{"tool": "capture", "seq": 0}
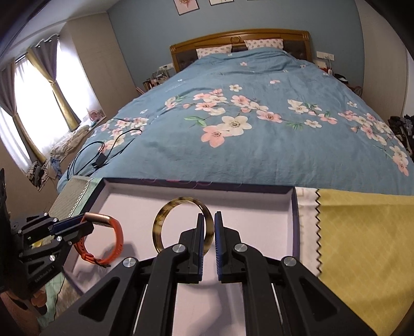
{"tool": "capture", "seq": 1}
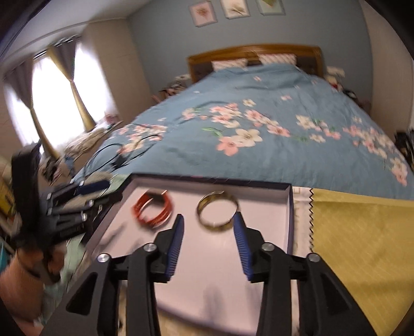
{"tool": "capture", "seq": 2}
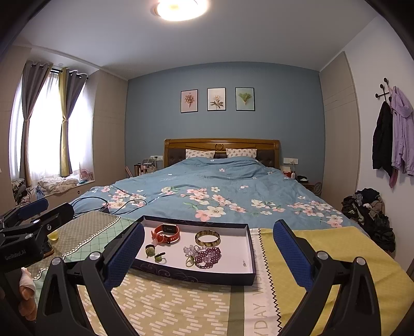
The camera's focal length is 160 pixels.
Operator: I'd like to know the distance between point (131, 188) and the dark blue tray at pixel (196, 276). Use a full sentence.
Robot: The 3D distance between point (131, 188) and the dark blue tray at pixel (196, 276) comes to 1.128 meters.
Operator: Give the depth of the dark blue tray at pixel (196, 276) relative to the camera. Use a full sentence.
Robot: Looking through the camera, the dark blue tray at pixel (196, 276) is about 0.231 meters away.
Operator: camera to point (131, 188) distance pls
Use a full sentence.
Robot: The depth of point (131, 188) is 1.180 meters.
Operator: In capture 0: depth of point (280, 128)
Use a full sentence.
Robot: Relative to the camera, point (280, 128) sits at a depth of 0.392 meters.
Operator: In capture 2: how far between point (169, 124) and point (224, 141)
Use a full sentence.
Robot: The straight-line distance between point (169, 124) and point (224, 141) is 0.976 meters.
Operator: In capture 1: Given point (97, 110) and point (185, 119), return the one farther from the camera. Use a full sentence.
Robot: Looking at point (97, 110) and point (185, 119), the one further back is point (97, 110).
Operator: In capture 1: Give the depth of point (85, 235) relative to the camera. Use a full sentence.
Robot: The z-distance from the camera to point (85, 235) is 0.203 meters.
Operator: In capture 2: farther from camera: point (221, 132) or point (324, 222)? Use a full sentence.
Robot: Between point (221, 132) and point (324, 222), the one lying at greater depth is point (221, 132).
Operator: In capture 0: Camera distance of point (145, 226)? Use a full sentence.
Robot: From where the picture was taken, point (145, 226) is about 0.192 meters away.
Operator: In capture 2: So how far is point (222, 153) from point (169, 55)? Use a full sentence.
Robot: The direct distance between point (222, 153) and point (169, 55) works out to 1.808 meters.
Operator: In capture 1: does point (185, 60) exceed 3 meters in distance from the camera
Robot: no
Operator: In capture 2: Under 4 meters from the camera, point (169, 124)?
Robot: yes
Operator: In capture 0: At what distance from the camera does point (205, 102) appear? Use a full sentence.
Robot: Relative to the camera, point (205, 102) sits at a depth of 0.538 meters.
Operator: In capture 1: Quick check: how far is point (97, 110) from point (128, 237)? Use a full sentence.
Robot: The estimated distance from point (128, 237) to point (97, 110) is 2.707 meters.
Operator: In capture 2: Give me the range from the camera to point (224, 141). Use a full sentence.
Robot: The camera sees point (224, 141) at a depth of 2.353 meters.
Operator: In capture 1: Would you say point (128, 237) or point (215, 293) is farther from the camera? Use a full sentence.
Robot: Depth comparison of point (128, 237) and point (215, 293): the farther is point (128, 237).
